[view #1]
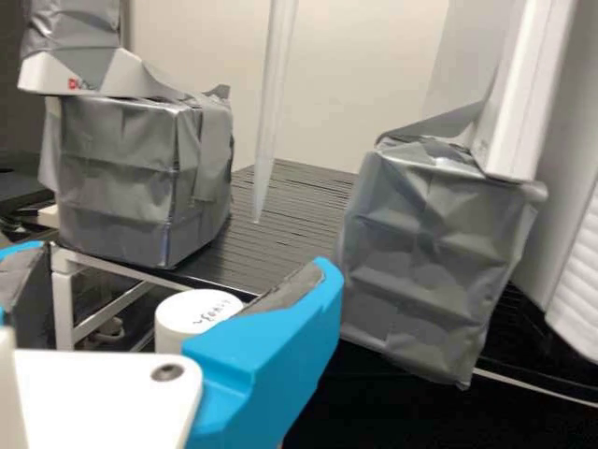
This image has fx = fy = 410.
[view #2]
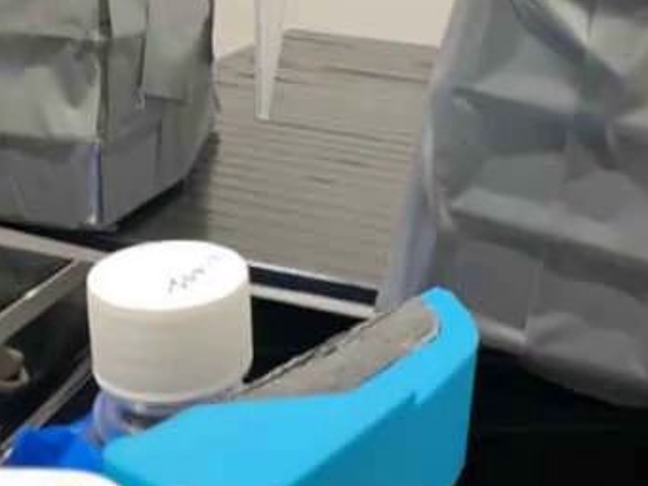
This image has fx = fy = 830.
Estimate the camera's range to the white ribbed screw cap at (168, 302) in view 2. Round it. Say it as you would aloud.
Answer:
Nineteen centimetres
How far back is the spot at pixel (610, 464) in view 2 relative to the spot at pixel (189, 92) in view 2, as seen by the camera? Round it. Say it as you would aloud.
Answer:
Ten centimetres
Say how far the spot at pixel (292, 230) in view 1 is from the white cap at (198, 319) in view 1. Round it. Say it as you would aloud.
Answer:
Twenty-four centimetres
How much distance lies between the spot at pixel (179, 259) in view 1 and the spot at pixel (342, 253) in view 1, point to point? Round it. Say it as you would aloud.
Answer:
Fourteen centimetres
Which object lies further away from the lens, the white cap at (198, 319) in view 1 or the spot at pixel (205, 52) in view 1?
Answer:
The spot at pixel (205, 52) in view 1
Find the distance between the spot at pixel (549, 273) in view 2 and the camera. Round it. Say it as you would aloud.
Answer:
Twenty-four centimetres
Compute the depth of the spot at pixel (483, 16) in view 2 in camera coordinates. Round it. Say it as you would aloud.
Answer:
Twenty-two centimetres
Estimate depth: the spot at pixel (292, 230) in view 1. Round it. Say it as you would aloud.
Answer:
Forty-two centimetres
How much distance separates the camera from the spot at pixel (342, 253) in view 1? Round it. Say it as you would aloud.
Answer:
Twenty-three centimetres
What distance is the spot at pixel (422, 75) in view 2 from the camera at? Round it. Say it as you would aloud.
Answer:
Sixty-three centimetres
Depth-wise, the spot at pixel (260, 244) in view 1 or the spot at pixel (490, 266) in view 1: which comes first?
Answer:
The spot at pixel (490, 266) in view 1
